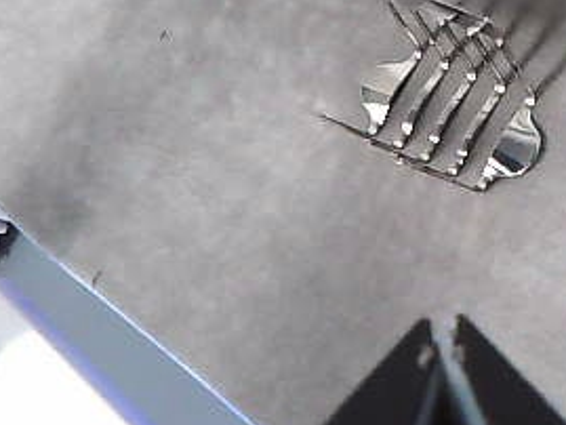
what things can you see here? metal wire rack, grey surface, blue-grey edged object, dark gripper fingers
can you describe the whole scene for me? a shiny metal rack with several slanted bars and rounded ends sits on a mottled grey surface, near the top right. the dark tips of a gripper poke in at the bottom right. at the lower left there's a blue-grey strip running diagonally, with a bright white area beyond it.
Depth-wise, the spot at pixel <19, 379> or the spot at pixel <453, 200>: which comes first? The spot at pixel <453, 200>
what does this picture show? a close view from above of a shiny metal rack on a grey surface, with a dark gripper at the bottom and a blue-grey strip in the lower left corner.
